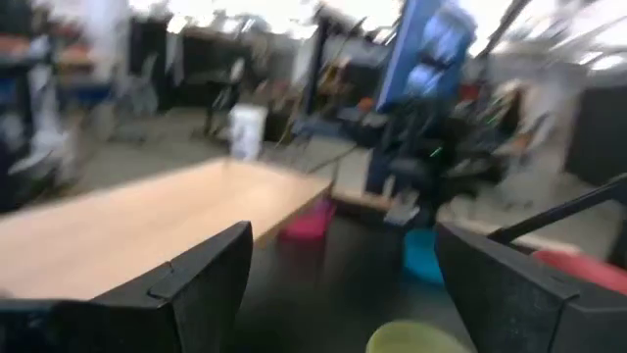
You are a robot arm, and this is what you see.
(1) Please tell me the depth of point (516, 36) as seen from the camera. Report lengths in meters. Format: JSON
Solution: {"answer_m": 3.79}
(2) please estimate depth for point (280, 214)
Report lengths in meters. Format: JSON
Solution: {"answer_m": 0.36}
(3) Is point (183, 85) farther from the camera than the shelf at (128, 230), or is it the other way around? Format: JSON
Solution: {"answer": "point (183, 85)"}
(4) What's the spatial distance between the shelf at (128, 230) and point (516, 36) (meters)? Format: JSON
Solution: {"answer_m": 4.70}
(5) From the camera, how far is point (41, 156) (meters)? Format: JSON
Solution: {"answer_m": 2.73}
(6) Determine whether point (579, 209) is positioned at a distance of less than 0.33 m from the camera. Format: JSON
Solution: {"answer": false}
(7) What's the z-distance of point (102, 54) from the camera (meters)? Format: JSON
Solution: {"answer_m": 3.63}
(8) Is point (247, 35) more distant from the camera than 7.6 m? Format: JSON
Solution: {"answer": false}
